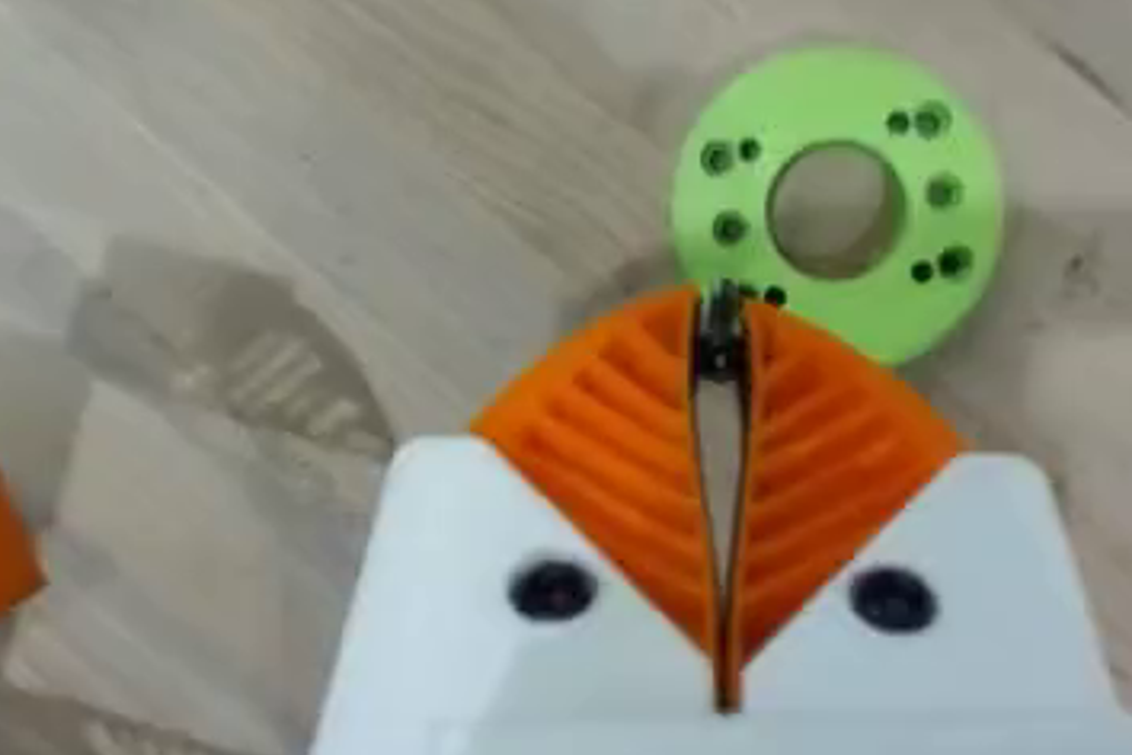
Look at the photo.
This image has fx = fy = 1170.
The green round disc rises 21 mm from the tabletop.
